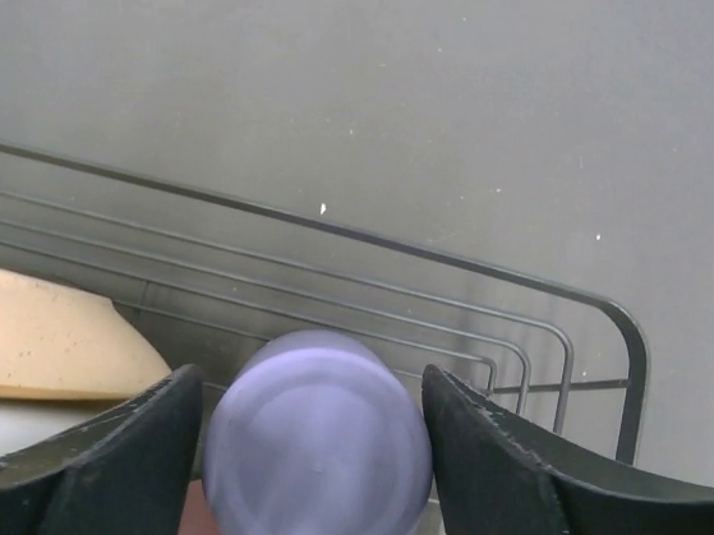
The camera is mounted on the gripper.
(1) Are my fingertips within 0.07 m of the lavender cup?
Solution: Yes
